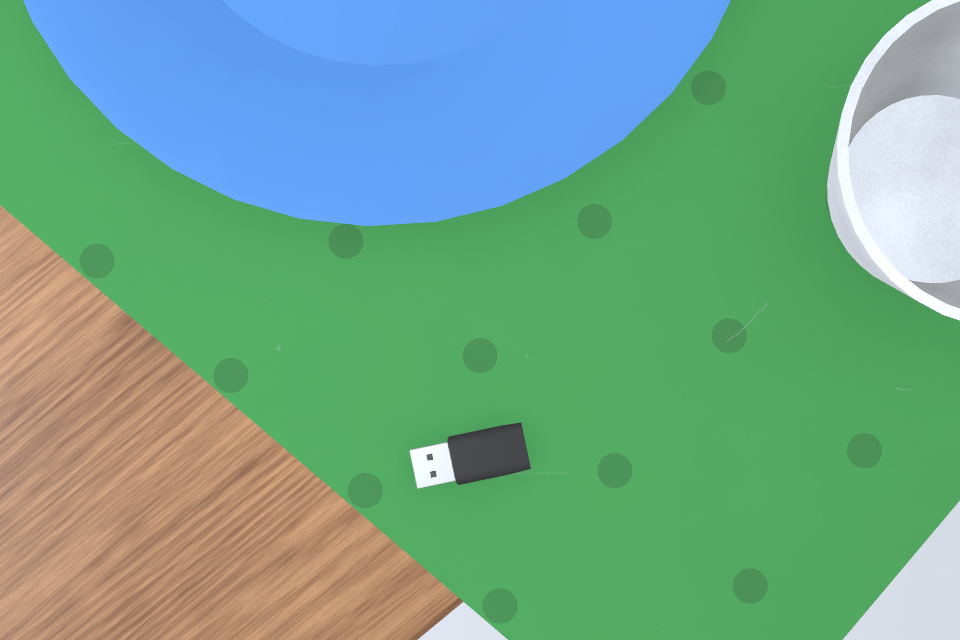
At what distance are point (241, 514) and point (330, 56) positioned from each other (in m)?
0.143

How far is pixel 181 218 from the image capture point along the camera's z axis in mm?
618

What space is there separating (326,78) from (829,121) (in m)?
0.156

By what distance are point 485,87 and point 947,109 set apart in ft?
0.466

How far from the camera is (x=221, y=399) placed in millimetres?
616

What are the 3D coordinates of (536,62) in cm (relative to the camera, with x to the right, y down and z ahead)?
(1.7, -7.8, 61.0)

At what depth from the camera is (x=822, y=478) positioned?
615mm

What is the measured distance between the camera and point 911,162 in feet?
2.016

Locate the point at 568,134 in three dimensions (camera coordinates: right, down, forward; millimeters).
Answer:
(27, -56, 605)

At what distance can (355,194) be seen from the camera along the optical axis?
604mm

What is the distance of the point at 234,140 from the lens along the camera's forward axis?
0.606 metres

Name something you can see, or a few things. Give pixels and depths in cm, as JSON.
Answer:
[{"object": "USB stick", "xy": [472, 456], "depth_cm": 60.8}]

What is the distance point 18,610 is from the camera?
0.614 m

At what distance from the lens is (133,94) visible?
1.985 feet
